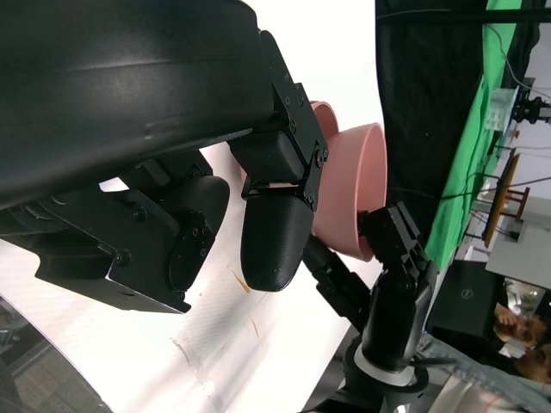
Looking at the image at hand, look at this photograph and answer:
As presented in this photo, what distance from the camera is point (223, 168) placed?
313 millimetres

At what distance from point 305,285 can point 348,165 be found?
12.42 inches

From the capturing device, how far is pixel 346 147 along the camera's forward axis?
26.1 centimetres

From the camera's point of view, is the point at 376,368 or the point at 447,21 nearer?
the point at 376,368

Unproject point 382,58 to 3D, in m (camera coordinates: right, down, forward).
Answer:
(0.253, -0.365, 0.838)

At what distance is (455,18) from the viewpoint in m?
0.70

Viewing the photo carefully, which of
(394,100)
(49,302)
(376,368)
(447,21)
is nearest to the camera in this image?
(49,302)

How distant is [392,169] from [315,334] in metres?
0.58

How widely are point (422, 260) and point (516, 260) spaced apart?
4.464 ft

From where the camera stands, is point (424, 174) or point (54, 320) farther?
point (424, 174)

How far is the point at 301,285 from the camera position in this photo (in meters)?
0.52

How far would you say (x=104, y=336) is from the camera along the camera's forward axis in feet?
0.85

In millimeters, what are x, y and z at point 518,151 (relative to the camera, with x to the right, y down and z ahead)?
(1159, -270, 1643)

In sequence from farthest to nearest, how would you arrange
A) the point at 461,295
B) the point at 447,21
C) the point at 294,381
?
the point at 461,295 → the point at 447,21 → the point at 294,381

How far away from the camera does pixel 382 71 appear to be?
2.815 ft

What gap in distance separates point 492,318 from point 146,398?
141.8 cm

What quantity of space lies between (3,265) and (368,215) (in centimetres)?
23.2

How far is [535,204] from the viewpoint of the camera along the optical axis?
57.66 inches

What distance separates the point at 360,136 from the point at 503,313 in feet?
4.63

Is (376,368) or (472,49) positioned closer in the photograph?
(376,368)

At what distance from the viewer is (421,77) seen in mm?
817

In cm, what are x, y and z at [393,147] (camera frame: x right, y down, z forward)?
(32.2, -16.7, 96.6)

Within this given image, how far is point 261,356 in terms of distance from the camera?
1.558 feet
